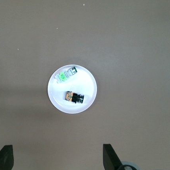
Which side of the fingers is the orange switch at (74, 97) on, and how far over (millimetres)? 38 mm right
Is the gripper's aim off the pink plate at (59, 101) by no more than 50 mm? (yes/no) yes
What forward distance along the tool axis separates the fingertips from the orange switch at (74, 97) (millimetres)? 397 mm
